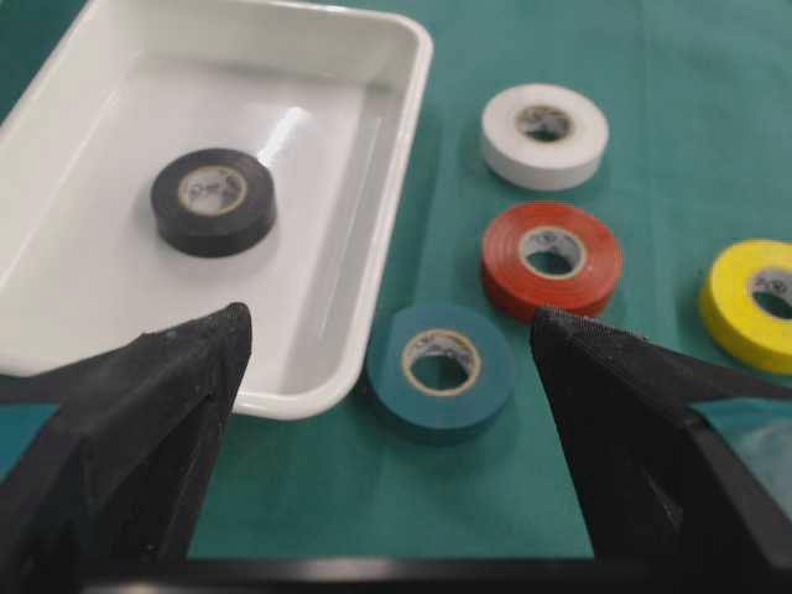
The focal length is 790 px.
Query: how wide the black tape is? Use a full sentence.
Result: To fit around the black tape, the fingers should spread 64 mm.
